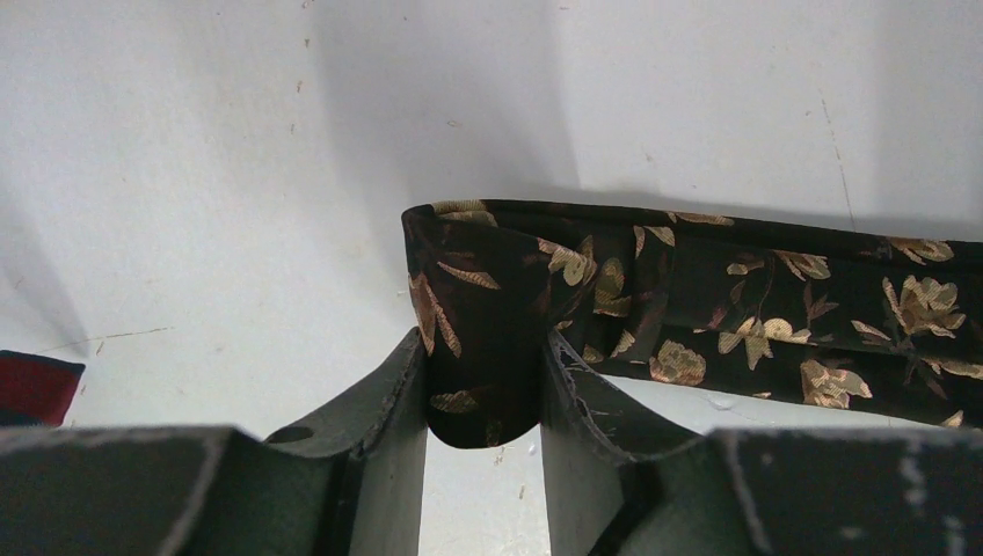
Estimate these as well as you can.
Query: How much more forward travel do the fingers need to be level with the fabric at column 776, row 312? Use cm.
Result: 2.4 centimetres
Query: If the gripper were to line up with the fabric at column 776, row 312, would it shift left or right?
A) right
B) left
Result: A)
